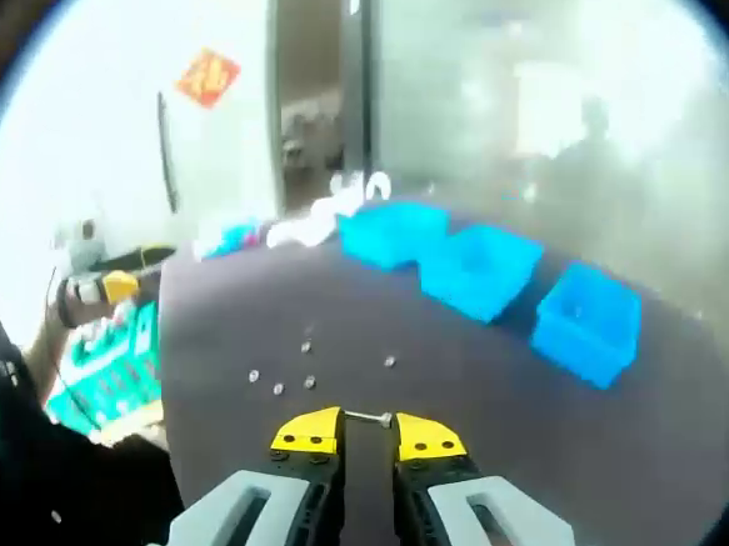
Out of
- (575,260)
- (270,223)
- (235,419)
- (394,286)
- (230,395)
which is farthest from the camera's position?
(270,223)

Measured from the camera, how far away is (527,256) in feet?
1.096

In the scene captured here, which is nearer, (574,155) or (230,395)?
(230,395)

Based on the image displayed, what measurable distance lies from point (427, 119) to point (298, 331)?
65.5 cm

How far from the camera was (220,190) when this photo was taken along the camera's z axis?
1446 mm

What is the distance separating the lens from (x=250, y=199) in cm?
157.8

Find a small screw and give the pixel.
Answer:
(368, 417)

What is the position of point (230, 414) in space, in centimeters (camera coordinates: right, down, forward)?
(-12.1, 12.4, 19.0)

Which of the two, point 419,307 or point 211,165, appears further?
point 211,165

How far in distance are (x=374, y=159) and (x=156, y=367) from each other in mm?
1264

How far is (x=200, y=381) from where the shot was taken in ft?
0.725

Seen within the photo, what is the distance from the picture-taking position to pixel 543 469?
0.395 feet

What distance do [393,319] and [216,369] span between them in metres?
0.204

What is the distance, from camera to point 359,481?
0.141 metres

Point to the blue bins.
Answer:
(393, 230)

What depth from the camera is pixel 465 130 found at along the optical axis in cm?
55.7

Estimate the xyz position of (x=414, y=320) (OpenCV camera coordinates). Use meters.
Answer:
(0.056, 0.053, 0.288)

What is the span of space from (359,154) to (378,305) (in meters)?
0.713

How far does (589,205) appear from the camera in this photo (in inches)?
14.78
